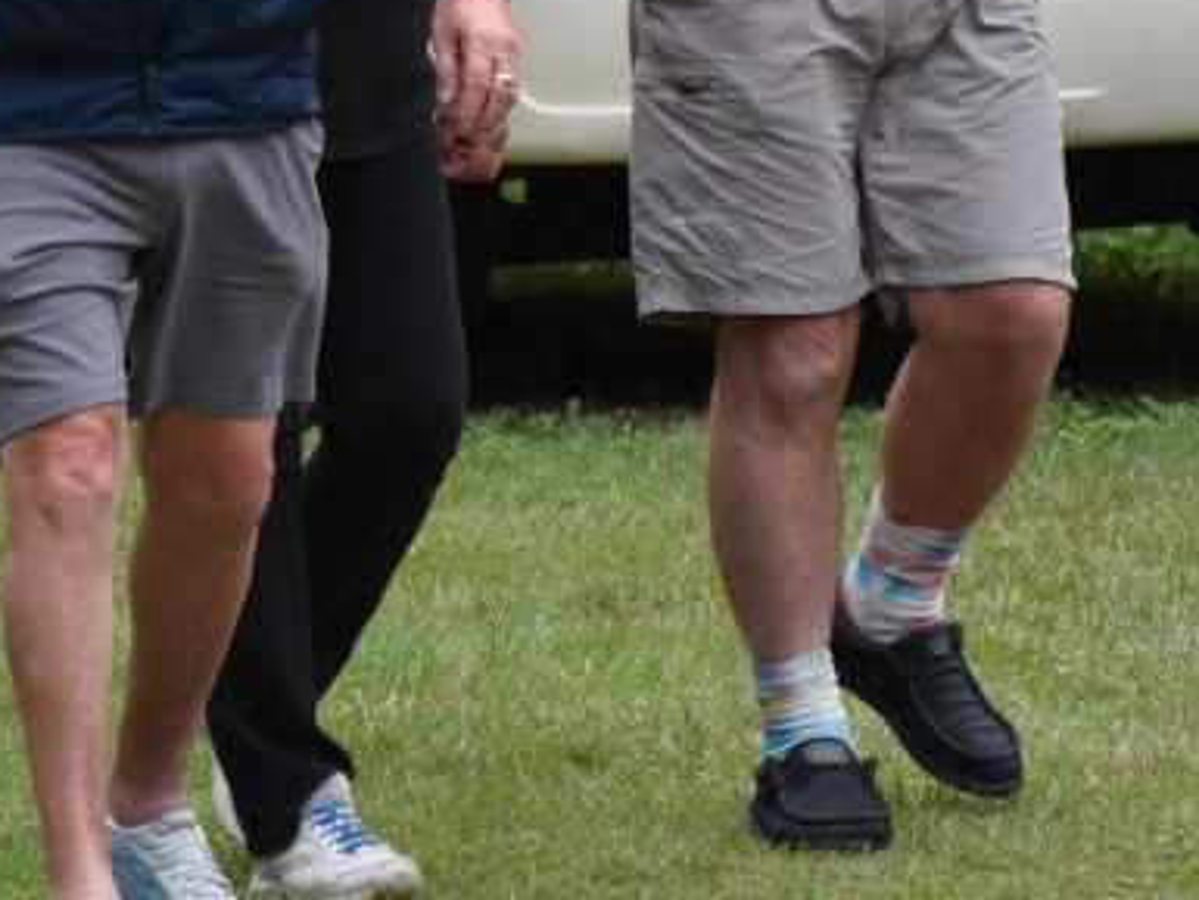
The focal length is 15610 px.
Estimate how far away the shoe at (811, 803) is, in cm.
1580.0
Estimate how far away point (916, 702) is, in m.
16.198
